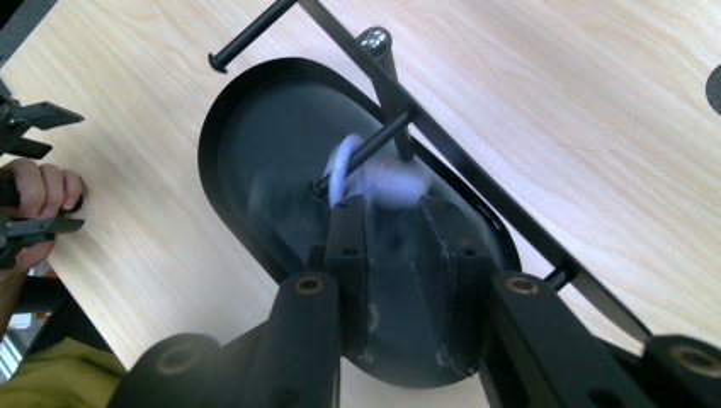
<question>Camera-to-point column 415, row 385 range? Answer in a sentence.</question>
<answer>The camera is 10.6 inches from point column 415, row 385.</answer>
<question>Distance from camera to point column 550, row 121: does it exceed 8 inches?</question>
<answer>yes</answer>
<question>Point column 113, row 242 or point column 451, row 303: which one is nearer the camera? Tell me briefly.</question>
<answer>Point column 451, row 303, by the look of it.</answer>
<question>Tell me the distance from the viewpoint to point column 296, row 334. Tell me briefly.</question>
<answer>Roughly 2.2 inches from the viewpoint.</answer>
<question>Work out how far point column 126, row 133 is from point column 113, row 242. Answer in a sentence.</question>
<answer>It comes to 4.2 inches.</answer>
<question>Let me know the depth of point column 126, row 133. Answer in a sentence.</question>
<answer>That's 14.3 inches.</answer>
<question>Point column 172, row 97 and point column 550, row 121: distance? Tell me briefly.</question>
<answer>Straight line: 13.3 inches.</answer>
